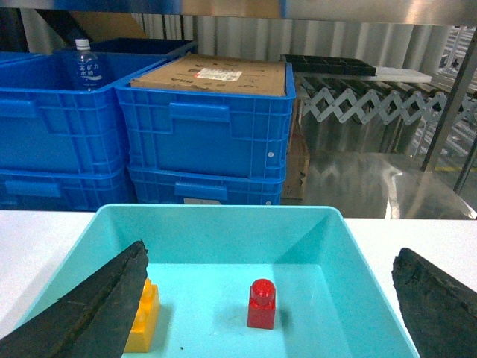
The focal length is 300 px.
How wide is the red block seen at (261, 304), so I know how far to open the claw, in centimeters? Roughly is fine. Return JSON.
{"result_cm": 3}
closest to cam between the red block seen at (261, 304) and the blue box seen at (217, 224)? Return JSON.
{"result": "red block"}
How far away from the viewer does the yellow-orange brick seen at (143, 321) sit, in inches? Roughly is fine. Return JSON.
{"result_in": 12}
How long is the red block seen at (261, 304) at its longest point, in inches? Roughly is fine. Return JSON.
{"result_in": 2}
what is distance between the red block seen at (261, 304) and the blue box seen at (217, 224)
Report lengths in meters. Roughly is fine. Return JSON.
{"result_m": 0.12}
